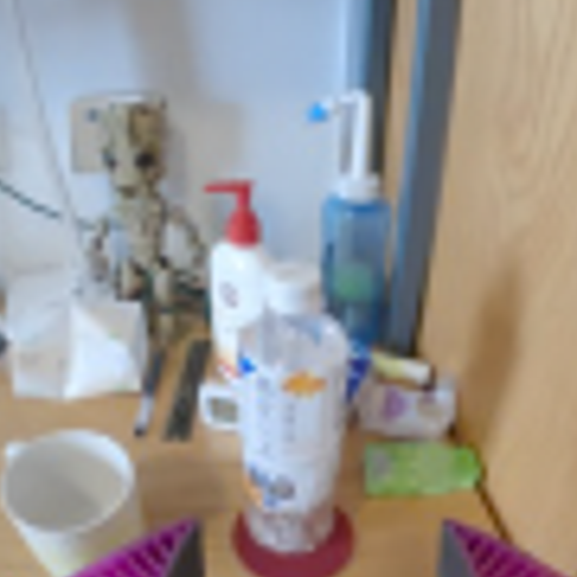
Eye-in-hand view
The estimated depth of the white wall at (144, 9) from the camera is 54.8 centimeters.
The z-distance from the camera to the blue-green tint at (355, 246) is 51.5 centimeters.
Looking at the point at (528, 259) and the point at (445, 54), what sits nearer the lens is the point at (528, 259).
The distance from the camera to the point at (176, 330) is 58.2 centimeters.
Comparing the white round cup at (73, 496) and the point at (394, 189), the smaller distance from the camera belongs to the white round cup at (73, 496).
Comparing the point at (413, 400) with the point at (298, 118), the object at greater depth is the point at (298, 118).
Looking through the camera, the point at (80, 201) is about 62.7 centimeters away.
